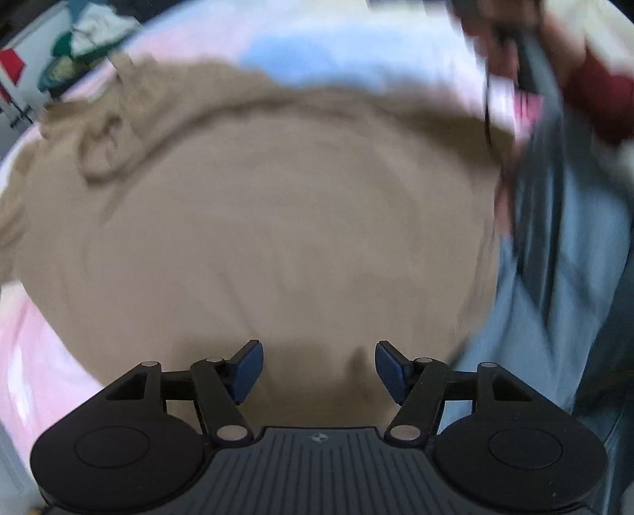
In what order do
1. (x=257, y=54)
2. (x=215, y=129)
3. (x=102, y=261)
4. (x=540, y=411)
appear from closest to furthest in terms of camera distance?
1. (x=540, y=411)
2. (x=102, y=261)
3. (x=215, y=129)
4. (x=257, y=54)

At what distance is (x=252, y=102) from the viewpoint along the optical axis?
26.8 centimetres

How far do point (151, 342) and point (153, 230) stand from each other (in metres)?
0.092

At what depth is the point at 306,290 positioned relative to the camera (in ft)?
0.672

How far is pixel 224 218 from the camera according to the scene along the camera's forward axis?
215 millimetres

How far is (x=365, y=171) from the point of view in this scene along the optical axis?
0.238 metres

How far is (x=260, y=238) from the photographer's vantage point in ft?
0.695

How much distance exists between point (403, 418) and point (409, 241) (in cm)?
17.8

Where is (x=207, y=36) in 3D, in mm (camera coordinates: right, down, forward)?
(-196, -419, 361)

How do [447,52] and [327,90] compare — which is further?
[447,52]

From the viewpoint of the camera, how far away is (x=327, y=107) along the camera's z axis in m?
0.272

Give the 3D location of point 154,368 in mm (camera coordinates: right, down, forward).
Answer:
(-55, 31, 85)

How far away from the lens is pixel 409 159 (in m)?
0.248

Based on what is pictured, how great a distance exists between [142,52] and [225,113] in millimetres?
339

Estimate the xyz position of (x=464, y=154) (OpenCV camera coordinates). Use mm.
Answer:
(149, -124, 258)

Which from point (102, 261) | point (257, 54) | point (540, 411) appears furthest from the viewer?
point (257, 54)

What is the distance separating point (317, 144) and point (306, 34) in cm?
30.8

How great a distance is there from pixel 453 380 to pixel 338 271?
0.444 feet

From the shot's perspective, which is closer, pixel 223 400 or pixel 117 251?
pixel 223 400

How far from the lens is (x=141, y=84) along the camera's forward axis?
285 mm

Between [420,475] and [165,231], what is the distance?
0.231m

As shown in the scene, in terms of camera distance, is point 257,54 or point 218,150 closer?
point 218,150

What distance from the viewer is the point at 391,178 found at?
23.8 cm
